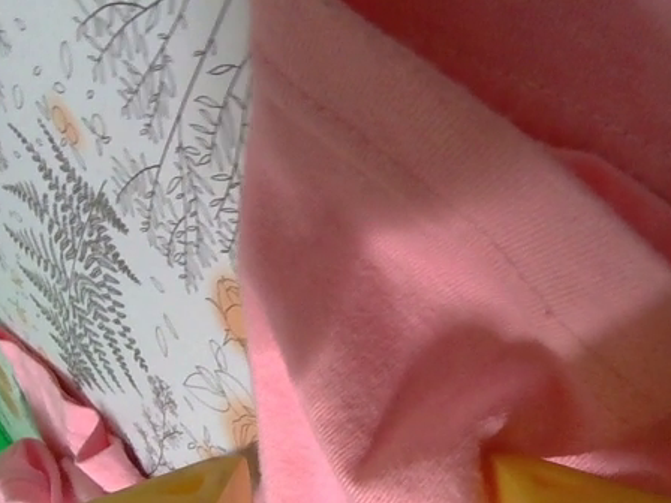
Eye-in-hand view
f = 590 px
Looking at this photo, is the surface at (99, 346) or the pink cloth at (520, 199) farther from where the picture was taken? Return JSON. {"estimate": "surface at (99, 346)"}
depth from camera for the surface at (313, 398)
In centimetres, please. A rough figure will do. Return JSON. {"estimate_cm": 10}
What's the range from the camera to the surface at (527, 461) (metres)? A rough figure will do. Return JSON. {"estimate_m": 0.08}
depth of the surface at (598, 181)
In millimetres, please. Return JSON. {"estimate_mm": 72}
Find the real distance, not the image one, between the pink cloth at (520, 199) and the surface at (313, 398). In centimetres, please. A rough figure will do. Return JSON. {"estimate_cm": 5}
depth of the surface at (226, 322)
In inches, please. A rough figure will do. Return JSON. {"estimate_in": 6}
